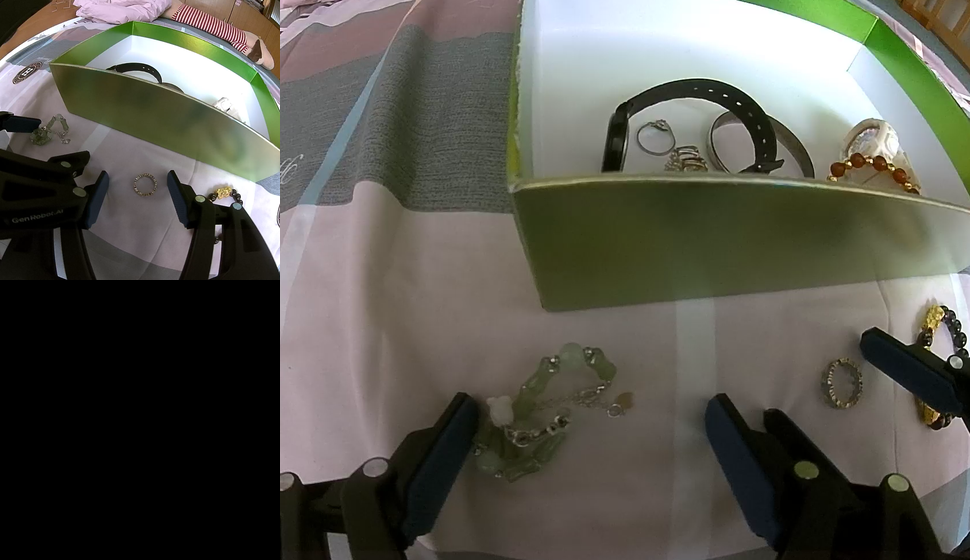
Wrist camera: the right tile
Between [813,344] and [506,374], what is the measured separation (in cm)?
11.8

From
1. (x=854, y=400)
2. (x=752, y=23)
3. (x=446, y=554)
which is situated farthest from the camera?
(x=752, y=23)

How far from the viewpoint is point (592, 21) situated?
0.619 feet

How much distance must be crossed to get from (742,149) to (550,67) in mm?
114

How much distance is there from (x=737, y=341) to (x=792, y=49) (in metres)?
0.246

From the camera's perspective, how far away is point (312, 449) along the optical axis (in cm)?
8.4

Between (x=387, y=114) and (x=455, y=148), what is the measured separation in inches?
1.80

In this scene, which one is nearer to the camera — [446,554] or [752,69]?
[446,554]

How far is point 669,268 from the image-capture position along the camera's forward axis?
3.87 inches

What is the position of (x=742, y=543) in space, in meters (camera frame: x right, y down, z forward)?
(0.046, 0.093, 0.096)

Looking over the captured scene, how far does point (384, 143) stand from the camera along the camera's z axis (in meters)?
0.125

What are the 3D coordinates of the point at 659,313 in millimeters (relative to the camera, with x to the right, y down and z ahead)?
(12, 12, 125)

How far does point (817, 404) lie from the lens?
119 mm

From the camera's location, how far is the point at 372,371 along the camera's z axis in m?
0.092

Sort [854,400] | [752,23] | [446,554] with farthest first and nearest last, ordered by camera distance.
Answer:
[752,23] → [854,400] → [446,554]

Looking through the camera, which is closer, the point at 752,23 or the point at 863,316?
the point at 863,316

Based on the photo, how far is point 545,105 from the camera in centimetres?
15.9

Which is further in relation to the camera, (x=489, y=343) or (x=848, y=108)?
(x=848, y=108)

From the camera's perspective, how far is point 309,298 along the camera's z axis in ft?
0.350

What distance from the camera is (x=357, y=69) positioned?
6.63 inches

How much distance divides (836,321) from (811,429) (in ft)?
0.157

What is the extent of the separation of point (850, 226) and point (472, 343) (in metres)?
0.124

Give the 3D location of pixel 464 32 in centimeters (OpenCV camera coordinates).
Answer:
(-10.8, -18.1, 18.8)
